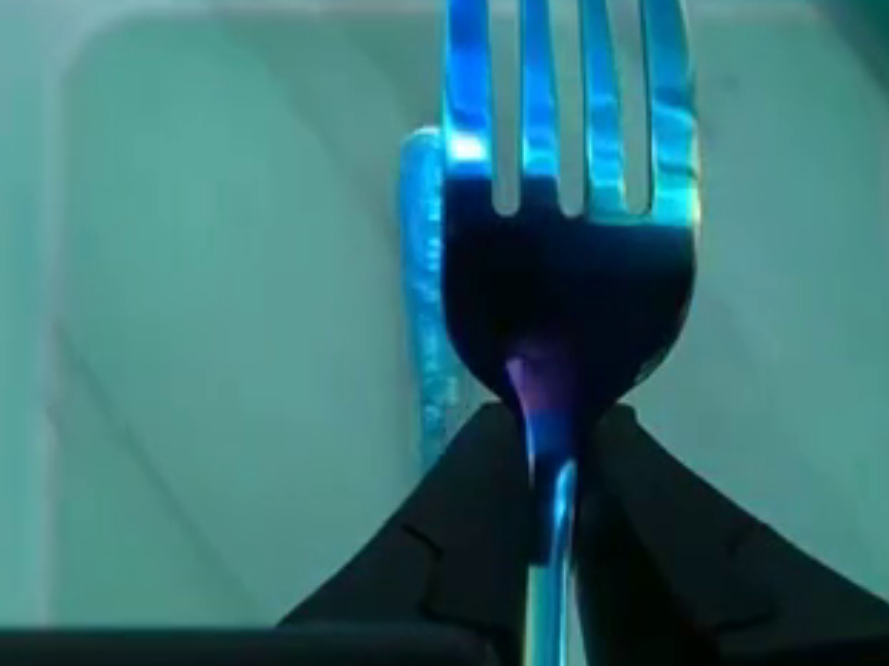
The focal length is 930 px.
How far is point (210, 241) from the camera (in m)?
0.181
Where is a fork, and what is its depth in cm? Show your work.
Pixel: (564, 284)
Endpoints: (444, 295), (690, 295)
Apparent span = 690 - 444 = 246 px
True span ~ 2.8 cm
Distance = focal length * true span / apparent span = 930 * 2.8 / 246 = 10.6 cm
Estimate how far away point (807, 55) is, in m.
0.201
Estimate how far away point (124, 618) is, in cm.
16.6
